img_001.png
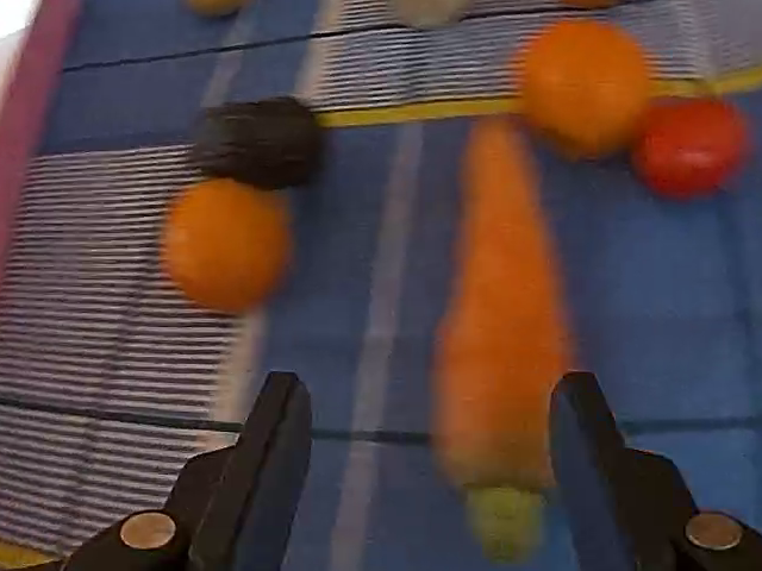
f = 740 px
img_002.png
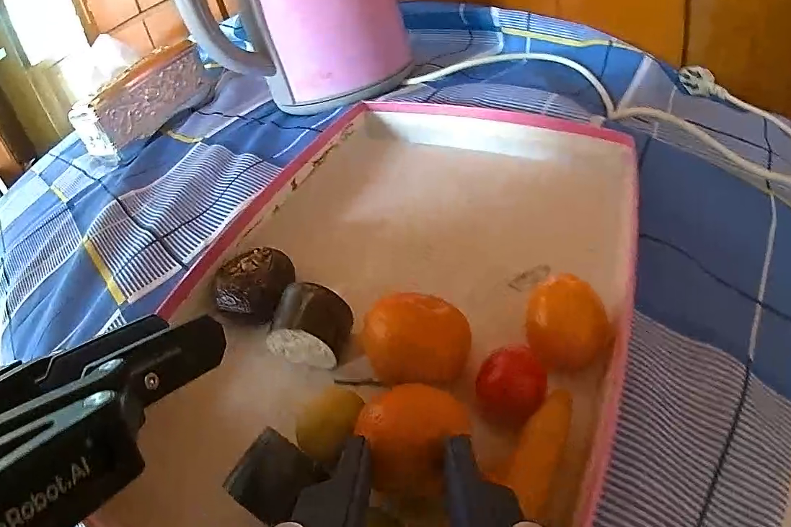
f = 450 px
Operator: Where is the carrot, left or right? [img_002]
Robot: Right
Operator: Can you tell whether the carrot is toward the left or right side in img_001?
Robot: Right
